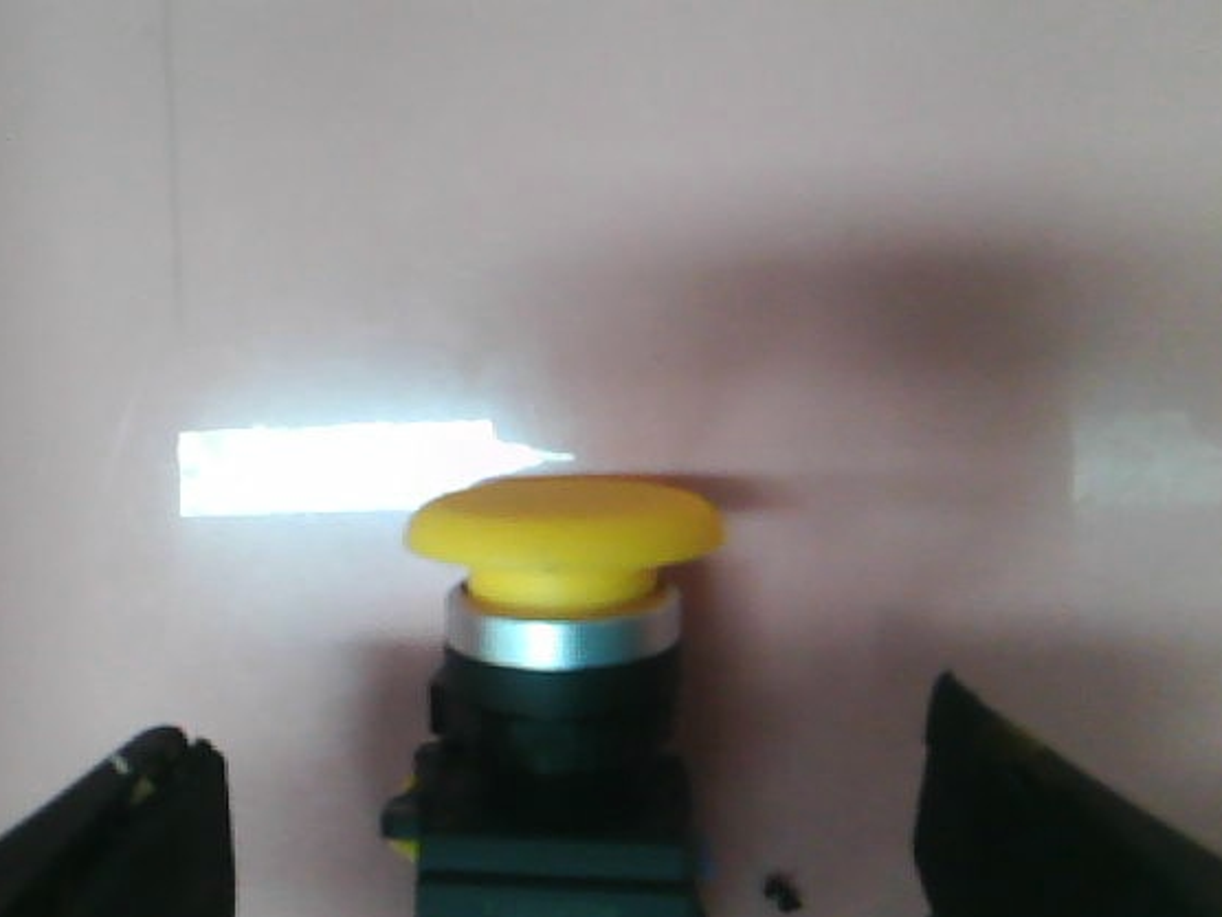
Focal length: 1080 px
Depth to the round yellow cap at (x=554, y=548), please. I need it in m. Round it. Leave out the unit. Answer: 0.12
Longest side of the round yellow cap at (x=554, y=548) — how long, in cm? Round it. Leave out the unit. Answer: 4
